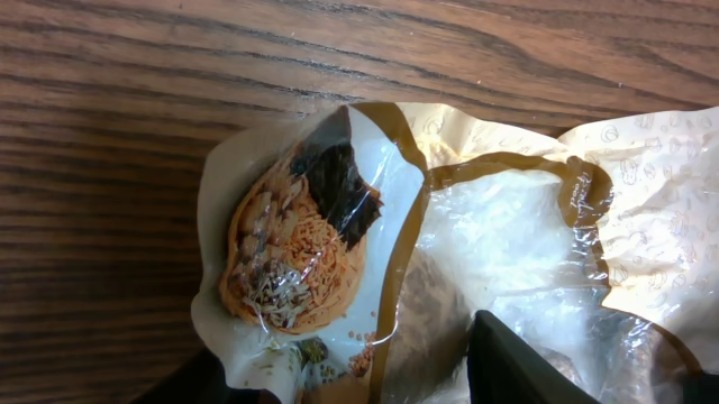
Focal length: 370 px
Prompt: How far away from the viewer does the spot at pixel (214, 313) sit?
Response: 0.064 m

Prompt: Please compute the straight-line distance between the spot at pixel (344, 192) and the spot at pixel (317, 310).
Response: 0.022 m

Prompt: I'd like the distance from the camera to the spot at pixel (344, 192).
Response: 0.067 m

Prompt: How much greater is the camera distance to the spot at pixel (556, 296) than to the spot at pixel (317, 310)?
Response: 0.043 m

